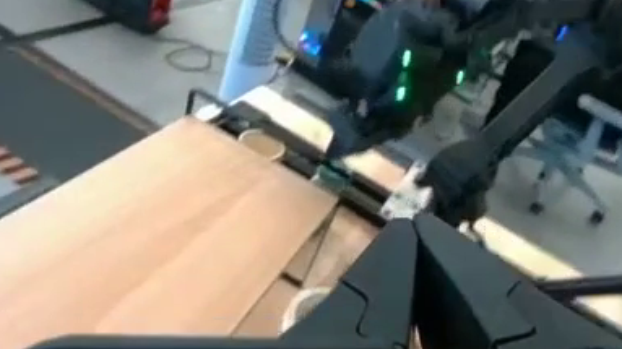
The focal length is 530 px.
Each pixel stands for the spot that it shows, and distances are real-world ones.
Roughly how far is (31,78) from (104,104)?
0.935ft

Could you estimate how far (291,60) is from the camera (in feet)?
8.901

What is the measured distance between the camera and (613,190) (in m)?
2.685

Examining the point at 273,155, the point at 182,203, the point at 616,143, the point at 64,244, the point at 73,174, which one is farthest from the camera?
the point at 616,143

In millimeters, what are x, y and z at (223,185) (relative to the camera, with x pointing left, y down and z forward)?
(87, 11, 540)

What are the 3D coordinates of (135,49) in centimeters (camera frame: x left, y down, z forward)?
(78.9, -56.8, 243.4)

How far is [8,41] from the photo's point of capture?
2.197m

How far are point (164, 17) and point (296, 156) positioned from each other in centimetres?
201.5

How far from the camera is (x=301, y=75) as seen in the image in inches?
106.41

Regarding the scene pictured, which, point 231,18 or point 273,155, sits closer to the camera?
point 273,155

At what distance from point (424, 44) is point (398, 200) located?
0.352 metres

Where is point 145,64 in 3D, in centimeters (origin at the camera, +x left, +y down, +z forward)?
(72.5, -48.9, 237.1)

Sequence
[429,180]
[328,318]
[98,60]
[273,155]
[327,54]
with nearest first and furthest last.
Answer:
[328,318], [273,155], [429,180], [98,60], [327,54]

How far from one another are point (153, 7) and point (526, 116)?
2.186 meters

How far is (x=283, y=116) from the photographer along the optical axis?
0.929 m

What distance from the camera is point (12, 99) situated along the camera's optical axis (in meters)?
1.935

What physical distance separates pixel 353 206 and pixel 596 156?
162.4 cm

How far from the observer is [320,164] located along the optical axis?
2.752 feet

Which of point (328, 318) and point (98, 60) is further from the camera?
point (98, 60)

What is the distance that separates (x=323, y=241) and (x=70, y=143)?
1.405m

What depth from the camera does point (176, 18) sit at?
2.795 metres

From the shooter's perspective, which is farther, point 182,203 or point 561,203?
point 561,203

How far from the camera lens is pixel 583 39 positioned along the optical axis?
24.98 inches
